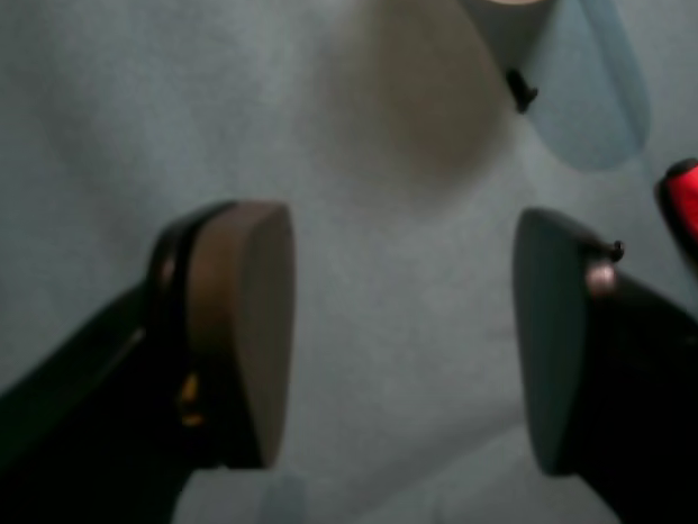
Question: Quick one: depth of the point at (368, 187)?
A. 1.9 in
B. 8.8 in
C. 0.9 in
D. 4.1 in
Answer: B

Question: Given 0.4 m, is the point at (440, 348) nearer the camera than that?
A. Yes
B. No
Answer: A

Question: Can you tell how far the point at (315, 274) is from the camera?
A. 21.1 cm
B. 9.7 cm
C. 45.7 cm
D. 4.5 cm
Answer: A

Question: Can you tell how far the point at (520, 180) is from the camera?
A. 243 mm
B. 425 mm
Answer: A

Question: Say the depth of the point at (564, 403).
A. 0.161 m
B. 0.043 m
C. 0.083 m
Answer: C

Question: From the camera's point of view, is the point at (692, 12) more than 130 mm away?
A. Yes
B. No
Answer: A

